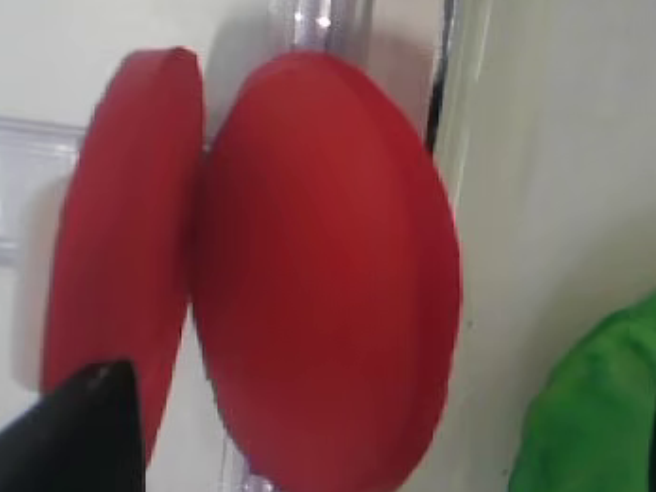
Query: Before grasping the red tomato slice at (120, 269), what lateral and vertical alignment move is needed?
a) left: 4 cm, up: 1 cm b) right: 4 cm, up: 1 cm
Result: a
